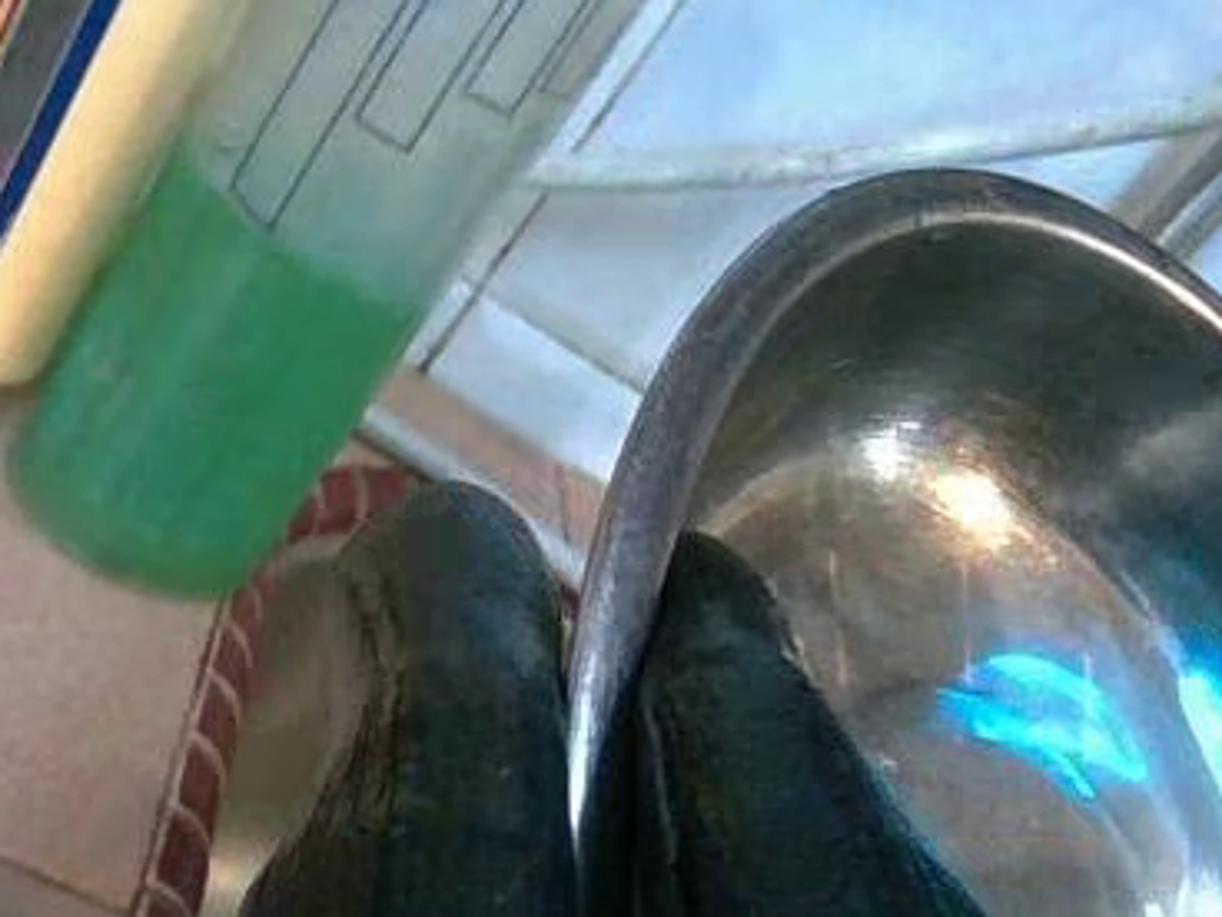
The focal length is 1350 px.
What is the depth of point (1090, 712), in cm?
17.8
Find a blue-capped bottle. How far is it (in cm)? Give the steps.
Position in the image: (290, 224)
Edge pixels: (207, 87), (474, 242)
Size in the image = sqrt((474 - 207)^2 + (242 - 87)^2) = 309 px
Actual size ≈ 5.5 cm
Distance = focal length * actual size / size in the image = 1350 * 5.5 / 309 = 24.0 cm
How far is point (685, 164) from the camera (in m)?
0.414
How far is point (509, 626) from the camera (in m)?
0.076
